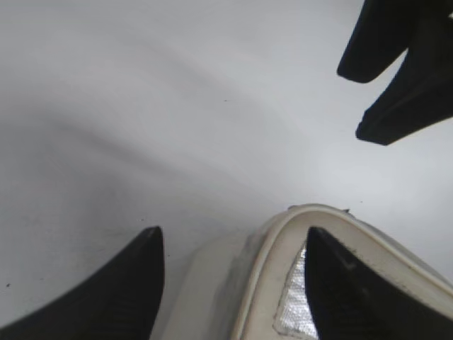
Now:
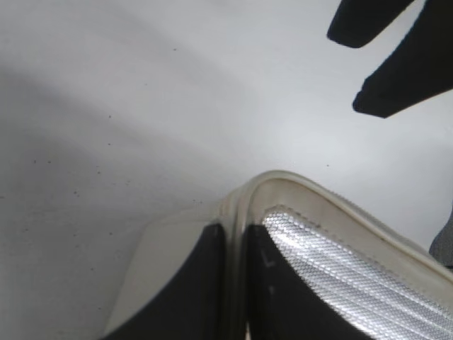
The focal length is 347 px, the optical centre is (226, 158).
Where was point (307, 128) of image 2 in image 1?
[342, 167]
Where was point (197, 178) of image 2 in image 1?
[241, 210]
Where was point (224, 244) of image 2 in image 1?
on the gripper
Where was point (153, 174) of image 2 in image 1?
[203, 206]
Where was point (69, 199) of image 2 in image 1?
[137, 225]
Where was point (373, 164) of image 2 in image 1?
[410, 201]
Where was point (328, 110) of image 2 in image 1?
[363, 150]
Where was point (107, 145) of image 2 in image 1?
[167, 181]
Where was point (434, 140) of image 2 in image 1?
out of view
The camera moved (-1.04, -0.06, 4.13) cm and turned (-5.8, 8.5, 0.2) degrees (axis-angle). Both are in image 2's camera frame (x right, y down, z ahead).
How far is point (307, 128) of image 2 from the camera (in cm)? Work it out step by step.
Match in image 1: (342, 167)
Lens distortion: small
Without the rotation = (342, 167) rotated by (5.8, -8.5, -0.2) degrees = (287, 132)
Shift in x = 287 − 307 = -20 px
Pixels from centre = 287 − 226 = 61 px
Depth = (focal length × move right − pixels from centre × move ahead) ÷ shift = (347 × (-1.04) − 61 × 4.13) ÷ (-20) = (-360.88 − 251.93) ÷ (-20) = -612.81 ÷ (-20) = 30.6 cm
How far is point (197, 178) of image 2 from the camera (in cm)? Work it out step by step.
Match in image 1: (241, 210)
Lens distortion: small
Without the rotation = (241, 210) rotated by (5.8, -8.5, -0.2) degrees = (190, 175)
Shift in x = 190 − 197 = -7 px, too small to triangulate
Depth ≈ 25.9 cm
